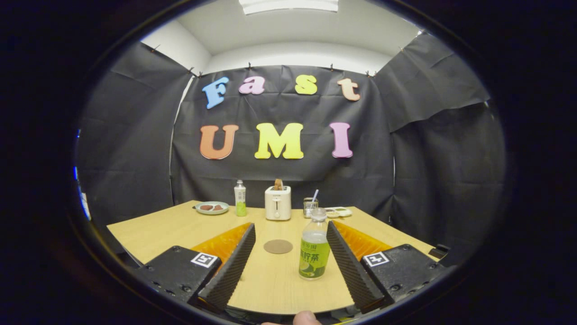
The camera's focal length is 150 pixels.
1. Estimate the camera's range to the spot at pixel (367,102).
0.939 metres
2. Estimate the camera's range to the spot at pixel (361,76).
0.986 metres
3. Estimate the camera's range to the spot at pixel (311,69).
1.004 metres
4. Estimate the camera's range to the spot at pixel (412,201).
0.667 metres
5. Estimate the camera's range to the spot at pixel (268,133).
0.950 metres
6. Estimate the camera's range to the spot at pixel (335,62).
1.034 metres
